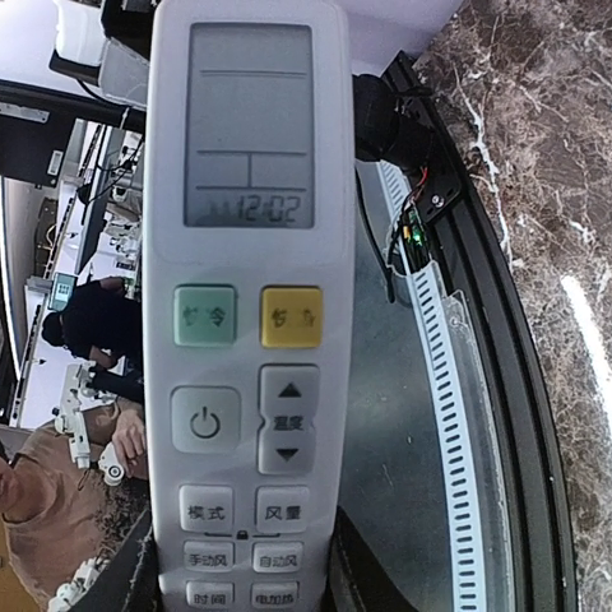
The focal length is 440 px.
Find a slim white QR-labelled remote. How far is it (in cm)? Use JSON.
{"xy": [249, 190], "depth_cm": 7.0}
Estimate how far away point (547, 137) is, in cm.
31.9
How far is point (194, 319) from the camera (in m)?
0.07
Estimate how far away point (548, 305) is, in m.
0.30
